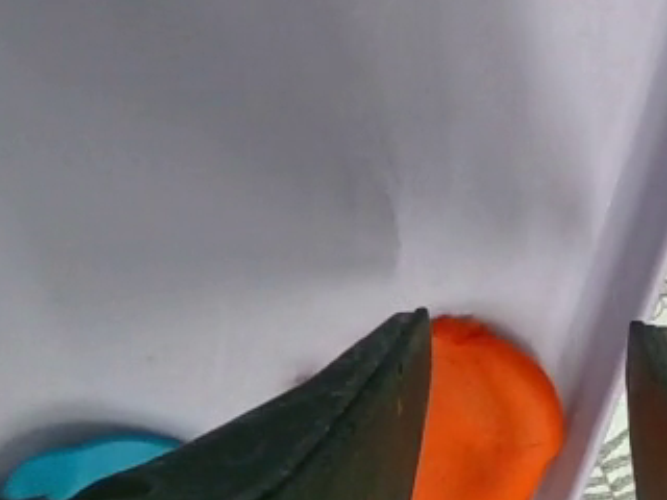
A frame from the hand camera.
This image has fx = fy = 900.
- How far back from the lens is the point at x=495, y=336 (inches)? Return JSON.
- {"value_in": 6.8}
- Based on this photo, what's the distance between the point at x=495, y=336 and the point at x=30, y=26 (inches)? Return JSON.
- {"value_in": 3.7}
- distance from camera to the point at x=261, y=186 (inches)? Return JSON.
- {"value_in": 6.1}
- The point at x=5, y=84 is how far from the camera (inches)? Return JSON.
- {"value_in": 5.5}
